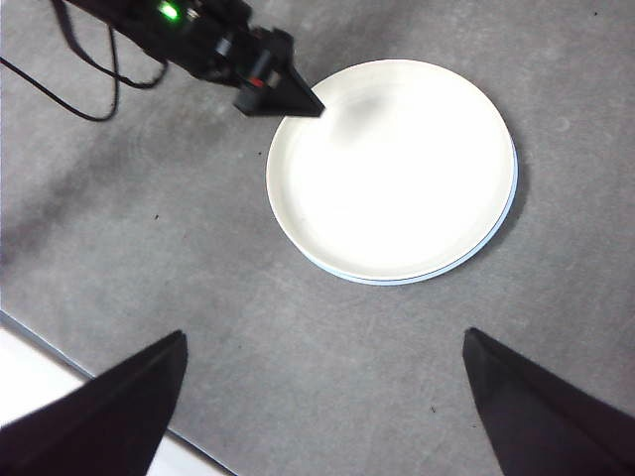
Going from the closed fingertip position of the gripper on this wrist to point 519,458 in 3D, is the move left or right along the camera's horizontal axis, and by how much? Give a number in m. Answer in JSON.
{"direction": "right", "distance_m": 0.040}

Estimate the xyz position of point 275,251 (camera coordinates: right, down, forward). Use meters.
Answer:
(-0.045, 0.013, 0.403)

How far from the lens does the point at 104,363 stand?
40.0cm

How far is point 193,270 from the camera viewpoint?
0.415 m

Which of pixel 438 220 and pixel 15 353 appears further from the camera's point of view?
pixel 15 353

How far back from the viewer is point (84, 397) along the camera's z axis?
86 millimetres

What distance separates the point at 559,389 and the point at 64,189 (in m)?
0.534

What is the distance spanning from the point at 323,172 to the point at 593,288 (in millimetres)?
235

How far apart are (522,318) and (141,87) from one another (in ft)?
1.550

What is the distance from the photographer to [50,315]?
1.427 feet

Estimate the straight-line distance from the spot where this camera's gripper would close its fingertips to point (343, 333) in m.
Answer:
0.240

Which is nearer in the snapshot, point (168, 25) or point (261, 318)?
point (168, 25)

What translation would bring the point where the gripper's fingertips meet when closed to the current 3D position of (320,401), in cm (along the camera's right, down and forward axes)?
(-0.4, 9.6, 21.8)

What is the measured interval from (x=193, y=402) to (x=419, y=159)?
281 millimetres

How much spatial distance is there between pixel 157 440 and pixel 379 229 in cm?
29.4

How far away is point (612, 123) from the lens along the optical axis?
37.0cm

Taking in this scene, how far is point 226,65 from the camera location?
31.9cm

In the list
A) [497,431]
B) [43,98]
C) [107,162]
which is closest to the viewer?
[497,431]

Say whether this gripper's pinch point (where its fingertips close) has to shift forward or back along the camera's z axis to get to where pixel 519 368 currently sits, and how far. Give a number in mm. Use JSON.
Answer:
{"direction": "back", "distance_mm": 27}

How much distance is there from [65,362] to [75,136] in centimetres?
26.5

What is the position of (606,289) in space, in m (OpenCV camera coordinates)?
(0.201, 0.038, 0.322)

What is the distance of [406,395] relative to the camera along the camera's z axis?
328 millimetres

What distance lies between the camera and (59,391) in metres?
0.400

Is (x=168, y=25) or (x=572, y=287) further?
(x=572, y=287)

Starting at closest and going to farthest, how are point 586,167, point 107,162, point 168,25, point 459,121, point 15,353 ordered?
point 168,25, point 586,167, point 459,121, point 15,353, point 107,162

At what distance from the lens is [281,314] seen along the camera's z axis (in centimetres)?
37.8

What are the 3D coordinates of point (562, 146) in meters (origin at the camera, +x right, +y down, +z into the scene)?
(0.196, -0.075, 0.373)
